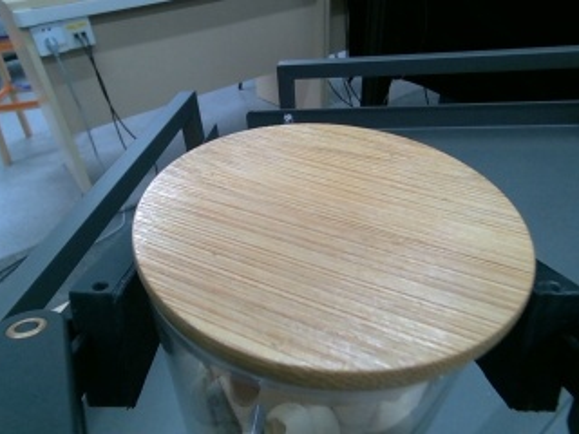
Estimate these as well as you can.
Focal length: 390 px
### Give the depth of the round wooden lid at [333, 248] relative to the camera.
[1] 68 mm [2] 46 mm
1

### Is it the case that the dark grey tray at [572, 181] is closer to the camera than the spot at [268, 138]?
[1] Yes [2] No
2

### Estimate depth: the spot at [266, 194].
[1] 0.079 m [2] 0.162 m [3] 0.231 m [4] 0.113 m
1

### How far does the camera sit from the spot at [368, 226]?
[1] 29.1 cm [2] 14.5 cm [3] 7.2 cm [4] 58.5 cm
3

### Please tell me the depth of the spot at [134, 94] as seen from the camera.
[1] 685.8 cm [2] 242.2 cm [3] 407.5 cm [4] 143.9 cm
4

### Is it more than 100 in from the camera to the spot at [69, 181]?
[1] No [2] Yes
1

